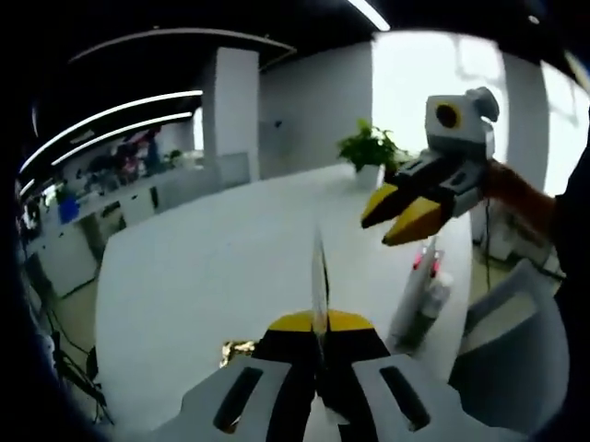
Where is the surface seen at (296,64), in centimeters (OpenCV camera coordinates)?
(-27.3, -249.5, 223.9)

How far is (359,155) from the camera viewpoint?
971 millimetres

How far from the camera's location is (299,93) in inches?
96.53

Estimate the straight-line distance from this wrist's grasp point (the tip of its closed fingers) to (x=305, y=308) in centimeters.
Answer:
23.0

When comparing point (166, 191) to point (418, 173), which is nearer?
point (418, 173)

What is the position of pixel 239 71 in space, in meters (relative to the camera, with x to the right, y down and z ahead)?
(-1.020, -2.118, 1.888)

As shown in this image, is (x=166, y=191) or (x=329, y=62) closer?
(x=166, y=191)

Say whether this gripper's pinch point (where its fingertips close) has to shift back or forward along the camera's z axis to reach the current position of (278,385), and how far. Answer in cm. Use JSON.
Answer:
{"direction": "back", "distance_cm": 7.7}

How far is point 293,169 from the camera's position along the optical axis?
10.068 ft

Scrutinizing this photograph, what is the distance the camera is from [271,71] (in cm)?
250.3

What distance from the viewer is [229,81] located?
186.7 centimetres

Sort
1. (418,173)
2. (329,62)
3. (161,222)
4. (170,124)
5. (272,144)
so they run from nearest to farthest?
(418,173) < (161,222) < (329,62) < (272,144) < (170,124)

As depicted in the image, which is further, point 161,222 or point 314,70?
point 314,70

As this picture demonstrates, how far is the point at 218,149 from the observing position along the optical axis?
7.296ft

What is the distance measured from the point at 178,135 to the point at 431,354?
607.5cm

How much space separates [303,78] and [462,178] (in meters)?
3.07

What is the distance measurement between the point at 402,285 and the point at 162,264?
2.009 ft

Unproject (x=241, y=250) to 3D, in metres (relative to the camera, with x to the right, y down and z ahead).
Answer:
(-0.194, 0.062, 0.500)

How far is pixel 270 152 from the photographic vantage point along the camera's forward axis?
10.282 feet

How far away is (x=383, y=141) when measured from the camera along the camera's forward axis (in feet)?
3.09

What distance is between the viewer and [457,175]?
13.7cm

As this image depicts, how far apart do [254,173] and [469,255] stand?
113.11 inches

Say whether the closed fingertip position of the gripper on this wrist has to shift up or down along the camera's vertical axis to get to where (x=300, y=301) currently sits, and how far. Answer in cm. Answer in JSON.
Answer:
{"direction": "down", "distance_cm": 8.9}

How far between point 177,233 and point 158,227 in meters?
0.16

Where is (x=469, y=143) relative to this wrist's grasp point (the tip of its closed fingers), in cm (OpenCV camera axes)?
(14.8, -12.9, 0.3)

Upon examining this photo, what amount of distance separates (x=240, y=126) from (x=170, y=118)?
3.34m

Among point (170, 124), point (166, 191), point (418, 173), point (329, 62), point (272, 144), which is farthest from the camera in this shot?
point (170, 124)
